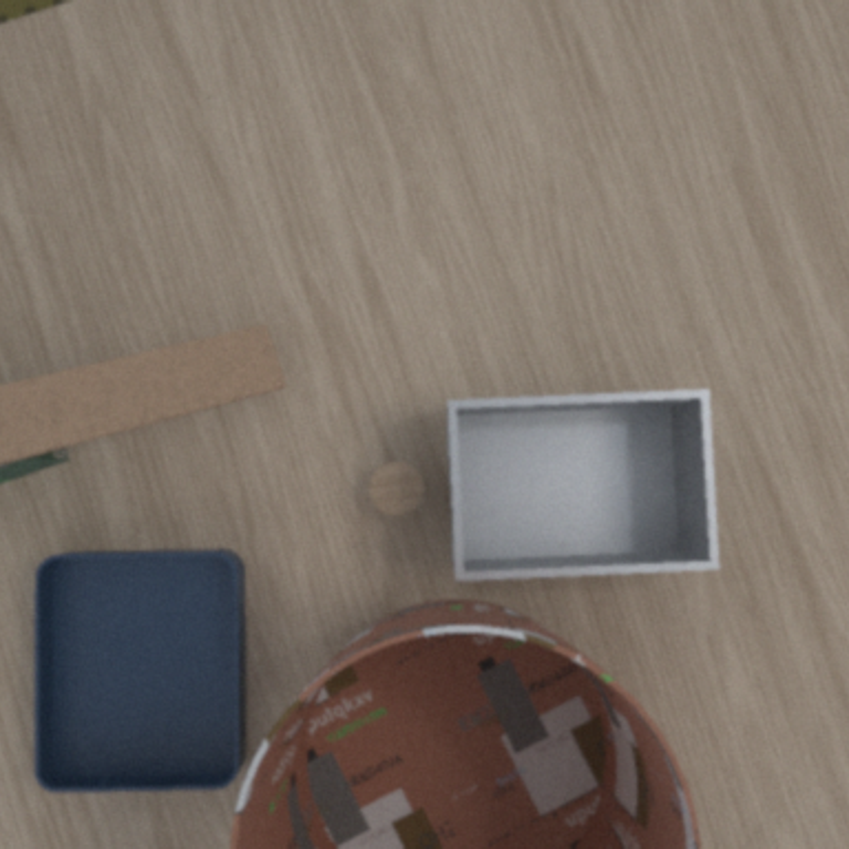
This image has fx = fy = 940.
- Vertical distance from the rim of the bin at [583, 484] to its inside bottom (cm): 7.4
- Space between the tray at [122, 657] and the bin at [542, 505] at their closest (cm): 14.2
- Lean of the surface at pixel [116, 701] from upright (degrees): 90
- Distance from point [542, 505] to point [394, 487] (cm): 10.3
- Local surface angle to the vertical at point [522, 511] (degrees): 90
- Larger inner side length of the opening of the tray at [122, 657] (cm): 14.9
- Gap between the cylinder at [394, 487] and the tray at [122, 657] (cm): 9.9
